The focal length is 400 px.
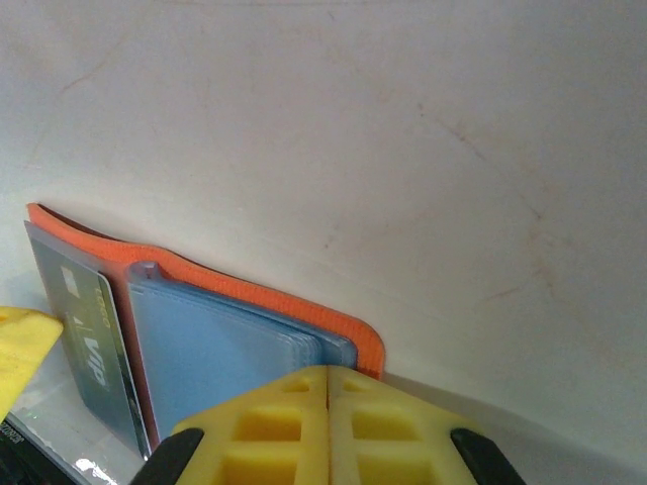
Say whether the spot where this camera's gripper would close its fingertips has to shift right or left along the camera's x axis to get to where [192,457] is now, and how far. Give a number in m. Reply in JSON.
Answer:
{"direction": "left", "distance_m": 0.020}

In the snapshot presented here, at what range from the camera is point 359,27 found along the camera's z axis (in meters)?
0.065

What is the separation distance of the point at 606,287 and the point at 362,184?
4.3 cm

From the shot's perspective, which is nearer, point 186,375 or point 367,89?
point 367,89

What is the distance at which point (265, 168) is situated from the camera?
0.284 ft

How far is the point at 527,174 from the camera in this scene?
0.198 ft

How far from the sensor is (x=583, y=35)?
0.168 ft

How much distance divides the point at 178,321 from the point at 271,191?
4.8cm

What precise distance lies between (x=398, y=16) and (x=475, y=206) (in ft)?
0.107

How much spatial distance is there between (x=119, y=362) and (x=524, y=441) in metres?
0.127

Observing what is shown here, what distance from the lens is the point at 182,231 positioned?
110 millimetres

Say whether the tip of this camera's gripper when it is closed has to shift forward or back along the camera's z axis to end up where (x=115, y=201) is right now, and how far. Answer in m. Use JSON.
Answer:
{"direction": "forward", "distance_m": 0.028}

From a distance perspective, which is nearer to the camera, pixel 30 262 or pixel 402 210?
pixel 402 210

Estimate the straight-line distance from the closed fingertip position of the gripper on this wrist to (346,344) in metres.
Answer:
0.013

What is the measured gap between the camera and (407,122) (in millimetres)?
67

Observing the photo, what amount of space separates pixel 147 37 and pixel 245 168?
1.50 inches

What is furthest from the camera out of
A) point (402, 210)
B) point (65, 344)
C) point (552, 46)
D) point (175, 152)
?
point (65, 344)

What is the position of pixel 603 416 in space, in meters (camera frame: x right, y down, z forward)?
(0.049, 0.030, 0.068)

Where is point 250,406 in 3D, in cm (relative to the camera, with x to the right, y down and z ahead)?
(-1.3, 3.0, 7.2)

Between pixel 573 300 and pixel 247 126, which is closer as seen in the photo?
pixel 573 300

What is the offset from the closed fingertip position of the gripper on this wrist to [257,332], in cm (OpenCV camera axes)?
(-1.7, -1.2, 0.1)

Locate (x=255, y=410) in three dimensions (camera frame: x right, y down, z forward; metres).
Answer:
(-0.012, 0.030, 0.072)

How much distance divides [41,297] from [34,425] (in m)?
0.159

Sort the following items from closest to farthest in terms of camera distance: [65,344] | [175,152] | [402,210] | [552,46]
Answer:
1. [552,46]
2. [402,210]
3. [175,152]
4. [65,344]

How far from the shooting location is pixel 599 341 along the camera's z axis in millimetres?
64

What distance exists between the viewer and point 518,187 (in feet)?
0.202

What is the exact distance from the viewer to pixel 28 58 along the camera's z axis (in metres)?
0.118
